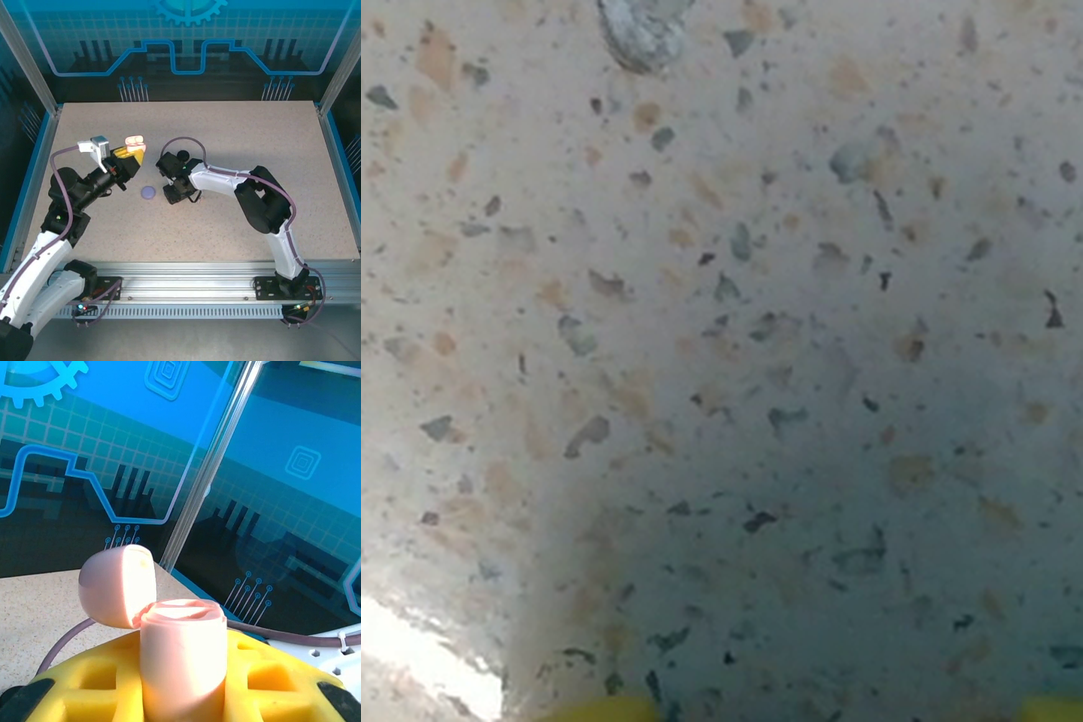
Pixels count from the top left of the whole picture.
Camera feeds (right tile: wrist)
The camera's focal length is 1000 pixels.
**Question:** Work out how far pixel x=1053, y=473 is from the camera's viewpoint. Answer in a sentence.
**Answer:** Pixel x=1053, y=473 sits about 0.087 m away.

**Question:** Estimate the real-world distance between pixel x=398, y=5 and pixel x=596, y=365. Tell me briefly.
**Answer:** ~0.035 m

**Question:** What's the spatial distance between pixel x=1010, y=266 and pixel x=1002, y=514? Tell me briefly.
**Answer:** About 0.022 m, straight-line.

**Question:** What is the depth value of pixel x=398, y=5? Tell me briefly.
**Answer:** 0.089 m, roughly.

